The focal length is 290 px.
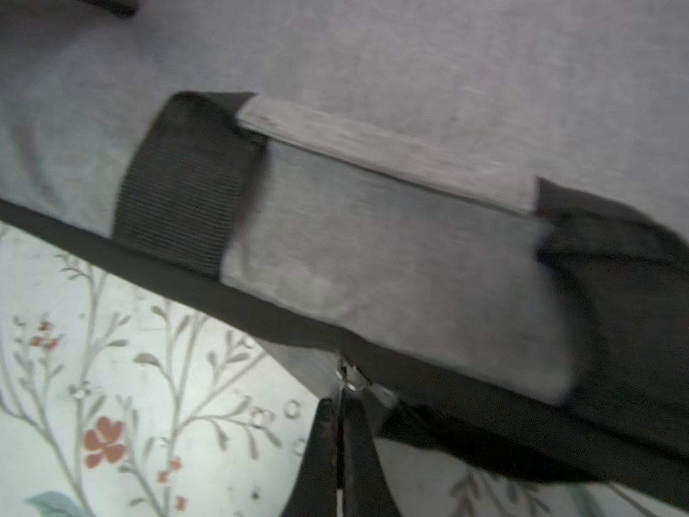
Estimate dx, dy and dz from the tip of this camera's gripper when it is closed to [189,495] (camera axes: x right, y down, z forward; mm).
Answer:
(-53, 26, 3)

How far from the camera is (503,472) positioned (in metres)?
0.10

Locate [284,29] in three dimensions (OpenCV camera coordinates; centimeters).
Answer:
(-2.4, -8.4, 11.3)

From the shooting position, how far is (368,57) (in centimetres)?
10.9

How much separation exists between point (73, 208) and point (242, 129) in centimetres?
5.6

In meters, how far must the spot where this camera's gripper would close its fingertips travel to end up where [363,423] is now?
0.02

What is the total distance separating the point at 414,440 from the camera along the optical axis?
0.10 metres

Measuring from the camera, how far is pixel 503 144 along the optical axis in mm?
96

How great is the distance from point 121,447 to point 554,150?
0.18m

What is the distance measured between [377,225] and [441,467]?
8.0cm

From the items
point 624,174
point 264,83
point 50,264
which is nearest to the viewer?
point 624,174

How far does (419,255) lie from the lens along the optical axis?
0.09 metres

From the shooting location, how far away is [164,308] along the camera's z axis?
4.71 inches

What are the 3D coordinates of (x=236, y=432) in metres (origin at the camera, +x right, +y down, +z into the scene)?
(-0.039, 0.059, 0.105)

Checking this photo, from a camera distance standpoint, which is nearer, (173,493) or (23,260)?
(173,493)

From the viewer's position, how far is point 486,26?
0.11 m

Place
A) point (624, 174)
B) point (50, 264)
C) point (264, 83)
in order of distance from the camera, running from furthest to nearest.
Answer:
1. point (50, 264)
2. point (264, 83)
3. point (624, 174)

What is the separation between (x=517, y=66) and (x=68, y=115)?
0.15 meters

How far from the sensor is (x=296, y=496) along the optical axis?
2.38 inches

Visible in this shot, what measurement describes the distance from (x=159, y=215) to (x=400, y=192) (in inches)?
3.10

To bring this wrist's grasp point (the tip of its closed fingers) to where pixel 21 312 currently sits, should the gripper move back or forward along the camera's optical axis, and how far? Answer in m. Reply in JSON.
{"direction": "forward", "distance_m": 0.025}

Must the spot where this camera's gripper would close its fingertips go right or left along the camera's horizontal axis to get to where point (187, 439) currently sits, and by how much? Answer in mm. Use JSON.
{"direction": "left", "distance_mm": 56}

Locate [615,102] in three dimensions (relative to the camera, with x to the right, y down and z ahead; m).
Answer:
(0.086, -0.046, 0.092)

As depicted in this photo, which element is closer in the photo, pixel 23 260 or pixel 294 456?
pixel 294 456

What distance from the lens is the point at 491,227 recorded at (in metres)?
0.09

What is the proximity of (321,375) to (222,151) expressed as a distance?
8.1cm
